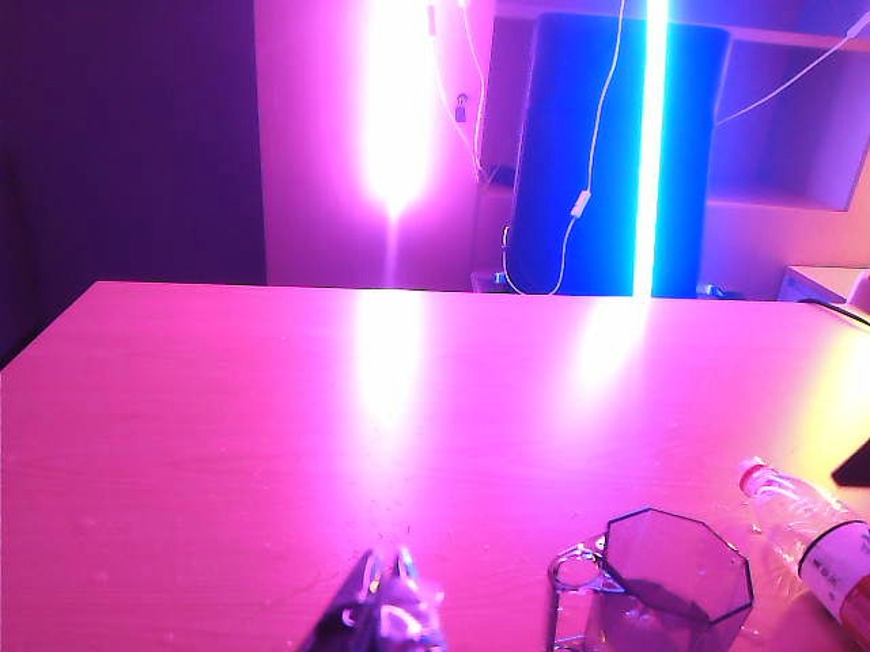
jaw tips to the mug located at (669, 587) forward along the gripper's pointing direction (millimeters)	159
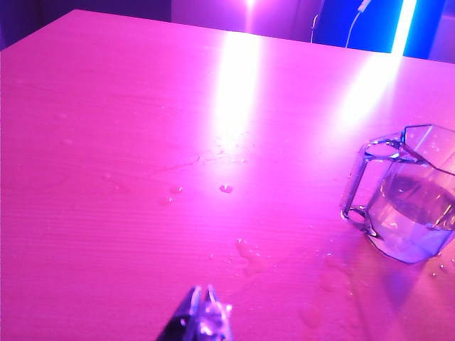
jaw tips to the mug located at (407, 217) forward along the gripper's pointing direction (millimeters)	145
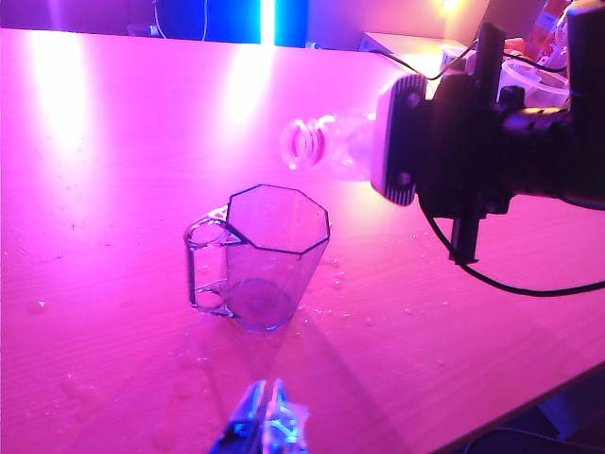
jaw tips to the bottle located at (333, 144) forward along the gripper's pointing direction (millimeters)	243
